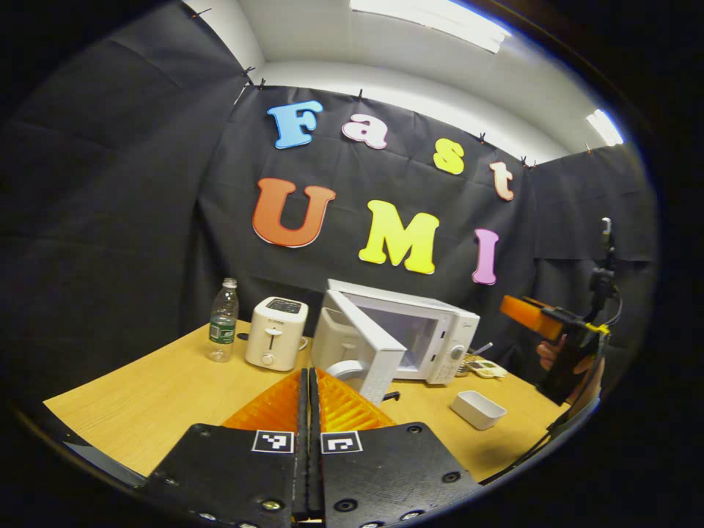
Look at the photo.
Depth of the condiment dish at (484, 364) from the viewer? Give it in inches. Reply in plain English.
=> About 28.9 inches from the camera.
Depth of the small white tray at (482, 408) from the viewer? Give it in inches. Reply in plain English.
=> About 14.4 inches from the camera.
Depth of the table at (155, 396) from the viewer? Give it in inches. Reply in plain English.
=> About 8.3 inches from the camera.
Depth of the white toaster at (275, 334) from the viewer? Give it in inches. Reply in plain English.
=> About 17.6 inches from the camera.
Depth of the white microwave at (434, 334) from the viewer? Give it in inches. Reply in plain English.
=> About 20.9 inches from the camera.
